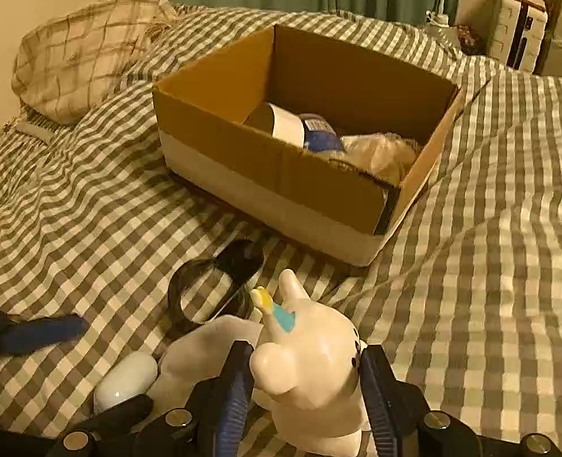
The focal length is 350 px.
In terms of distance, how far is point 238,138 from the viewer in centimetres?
24.2

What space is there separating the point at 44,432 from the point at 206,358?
12.5 cm

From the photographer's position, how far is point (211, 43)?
44.0 centimetres

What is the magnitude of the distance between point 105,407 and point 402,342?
176 mm

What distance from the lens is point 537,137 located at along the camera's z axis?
11.36 inches

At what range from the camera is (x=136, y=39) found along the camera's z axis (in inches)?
19.21

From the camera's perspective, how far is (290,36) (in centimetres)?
36.0

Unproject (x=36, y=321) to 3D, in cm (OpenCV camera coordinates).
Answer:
(-15.1, 5.1, 17.1)

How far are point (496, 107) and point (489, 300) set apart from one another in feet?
1.005

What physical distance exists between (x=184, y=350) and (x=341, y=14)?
0.606 m

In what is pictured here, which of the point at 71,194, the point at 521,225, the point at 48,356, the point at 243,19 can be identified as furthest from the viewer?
the point at 243,19

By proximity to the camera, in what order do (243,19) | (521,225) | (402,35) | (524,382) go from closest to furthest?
1. (524,382)
2. (521,225)
3. (243,19)
4. (402,35)

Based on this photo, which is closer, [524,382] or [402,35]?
[524,382]

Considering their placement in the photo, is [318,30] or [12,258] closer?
[12,258]

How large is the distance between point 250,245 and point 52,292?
0.498ft

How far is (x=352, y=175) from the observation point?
21.0cm

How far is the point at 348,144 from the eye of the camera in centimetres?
34.0

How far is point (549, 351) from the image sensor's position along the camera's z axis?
13.4 centimetres

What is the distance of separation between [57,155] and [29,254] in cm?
16.0

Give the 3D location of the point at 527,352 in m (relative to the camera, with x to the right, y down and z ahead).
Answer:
(0.126, 0.061, 0.139)

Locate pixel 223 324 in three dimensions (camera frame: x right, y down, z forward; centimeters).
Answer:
(-3.2, 5.3, 18.8)

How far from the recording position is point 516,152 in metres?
0.291

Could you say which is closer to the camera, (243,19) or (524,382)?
(524,382)
